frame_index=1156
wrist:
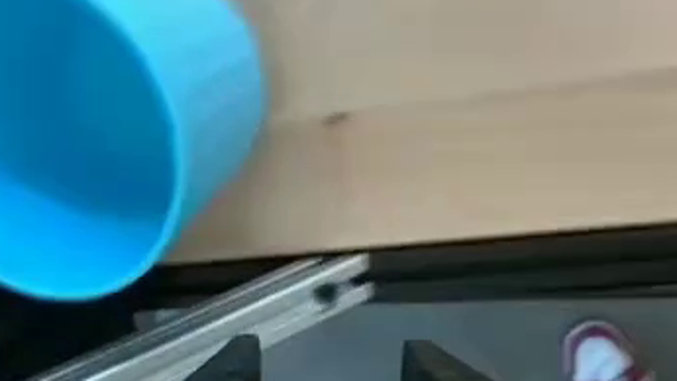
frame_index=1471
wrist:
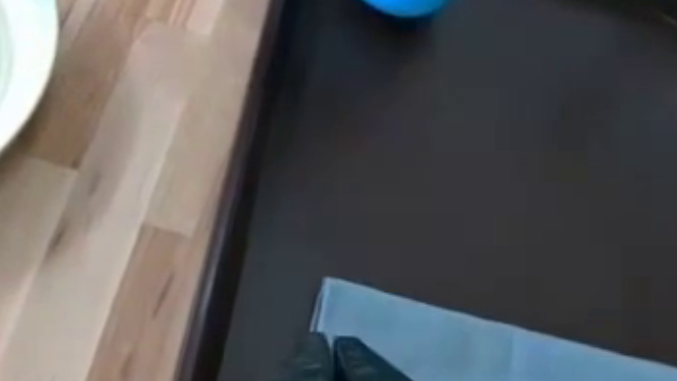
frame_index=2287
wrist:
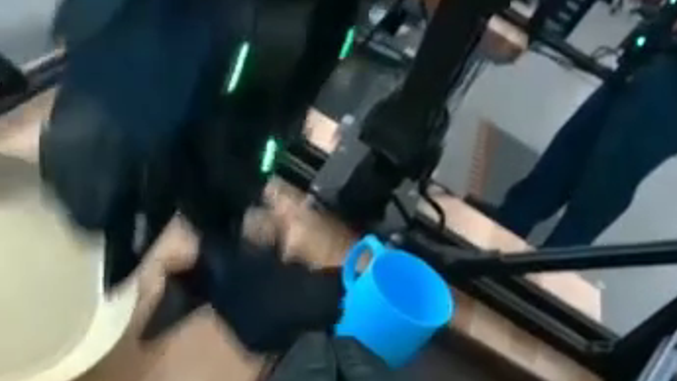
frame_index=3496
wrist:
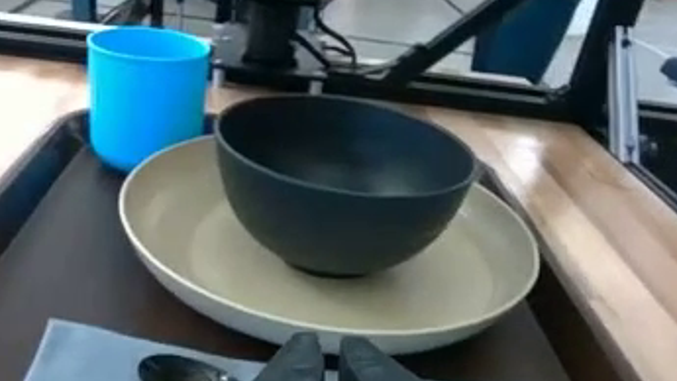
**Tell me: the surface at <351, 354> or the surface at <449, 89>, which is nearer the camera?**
the surface at <351, 354>

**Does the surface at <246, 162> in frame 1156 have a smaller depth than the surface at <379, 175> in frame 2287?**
yes

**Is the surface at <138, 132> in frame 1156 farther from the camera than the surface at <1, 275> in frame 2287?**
no

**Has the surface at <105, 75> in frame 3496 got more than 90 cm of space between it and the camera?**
no

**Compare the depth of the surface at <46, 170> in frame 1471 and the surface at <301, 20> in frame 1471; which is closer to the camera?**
the surface at <46, 170> in frame 1471

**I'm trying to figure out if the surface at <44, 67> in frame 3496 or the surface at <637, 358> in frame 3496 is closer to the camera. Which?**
the surface at <637, 358> in frame 3496

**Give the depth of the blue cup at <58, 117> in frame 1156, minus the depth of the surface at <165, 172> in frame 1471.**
-14.3 cm

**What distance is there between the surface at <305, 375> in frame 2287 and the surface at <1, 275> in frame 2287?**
roughly 49.3 cm

